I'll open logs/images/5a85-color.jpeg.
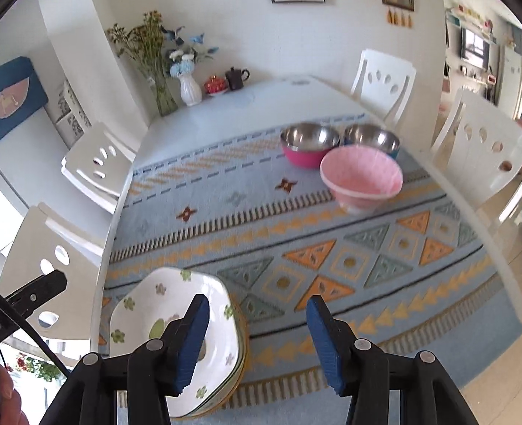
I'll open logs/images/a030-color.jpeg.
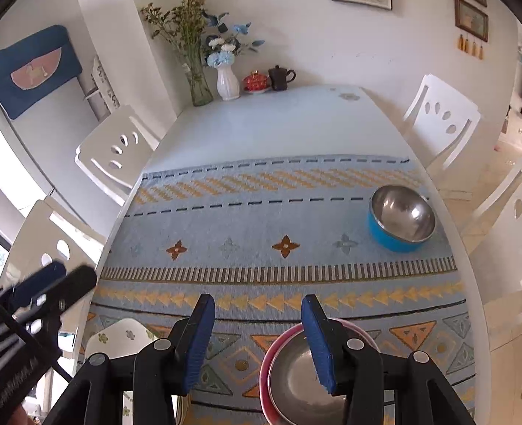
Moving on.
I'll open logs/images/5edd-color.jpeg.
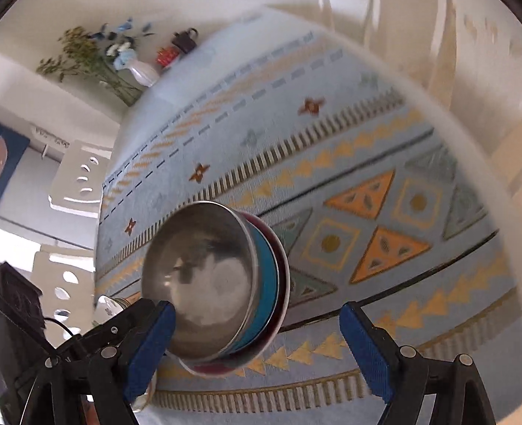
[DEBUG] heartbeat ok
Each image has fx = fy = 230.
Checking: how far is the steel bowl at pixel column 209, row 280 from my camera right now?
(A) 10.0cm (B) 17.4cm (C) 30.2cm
B
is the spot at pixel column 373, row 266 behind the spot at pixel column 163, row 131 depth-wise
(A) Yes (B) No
B
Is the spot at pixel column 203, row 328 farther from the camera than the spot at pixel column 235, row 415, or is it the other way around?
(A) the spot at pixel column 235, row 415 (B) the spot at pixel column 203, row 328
A
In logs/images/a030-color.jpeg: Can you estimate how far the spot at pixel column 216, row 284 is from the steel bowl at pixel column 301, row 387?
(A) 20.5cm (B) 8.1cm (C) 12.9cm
A
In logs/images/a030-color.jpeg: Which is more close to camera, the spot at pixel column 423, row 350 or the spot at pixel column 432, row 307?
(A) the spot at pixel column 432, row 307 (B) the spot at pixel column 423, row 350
B
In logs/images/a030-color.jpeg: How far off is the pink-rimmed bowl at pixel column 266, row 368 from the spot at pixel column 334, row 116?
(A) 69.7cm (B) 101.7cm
A
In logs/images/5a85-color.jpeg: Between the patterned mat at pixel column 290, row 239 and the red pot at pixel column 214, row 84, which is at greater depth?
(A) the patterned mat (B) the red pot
B
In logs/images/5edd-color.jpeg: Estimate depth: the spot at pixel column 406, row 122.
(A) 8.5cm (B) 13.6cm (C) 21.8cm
C
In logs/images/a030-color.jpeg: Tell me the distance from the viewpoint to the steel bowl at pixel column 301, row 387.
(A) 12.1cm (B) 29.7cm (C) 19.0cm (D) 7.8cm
C
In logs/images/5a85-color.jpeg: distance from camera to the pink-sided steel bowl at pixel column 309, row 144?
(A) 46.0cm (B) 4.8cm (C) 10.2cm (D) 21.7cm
A
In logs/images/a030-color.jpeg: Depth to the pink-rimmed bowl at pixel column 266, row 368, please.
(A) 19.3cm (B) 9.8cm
A
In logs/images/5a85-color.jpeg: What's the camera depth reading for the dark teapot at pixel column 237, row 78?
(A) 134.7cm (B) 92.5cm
B
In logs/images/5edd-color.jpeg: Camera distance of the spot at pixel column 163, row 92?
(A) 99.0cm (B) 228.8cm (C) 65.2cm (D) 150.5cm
C
